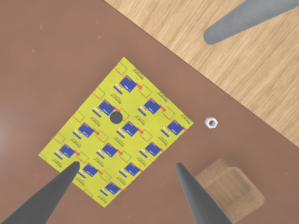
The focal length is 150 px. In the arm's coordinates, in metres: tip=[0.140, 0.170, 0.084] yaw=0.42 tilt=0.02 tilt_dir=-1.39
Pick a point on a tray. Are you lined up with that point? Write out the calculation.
Tray: at (230, 189)
Going straight down, the gripper lands at: (133, 122)
Offset right in the image ~ 0.176 m
Offset up in the image ~ -0.129 m
Image right, in the arm's axes = (cos(yaw), sin(yaw)) = (cos(0.42), sin(0.42)) = (0.913, 0.408)
Image up, in the arm's axes = (-sin(yaw), cos(yaw)) = (-0.408, 0.913)
Move = offset right * image right + offset up * image up = 0.176 * (0.913, 0.408) + (-0.129) * (-0.408, 0.913) = (0.213, -0.046) m
New position = tip + move = (0.140, 0.170) + (0.213, -0.046) = (0.353, 0.124) m
Distance to move = sqrt(0.213**2 + (-0.046)**2) = 0.218 m
Lined up (within 0.02 m)? 0.218 >= 0.02, so no
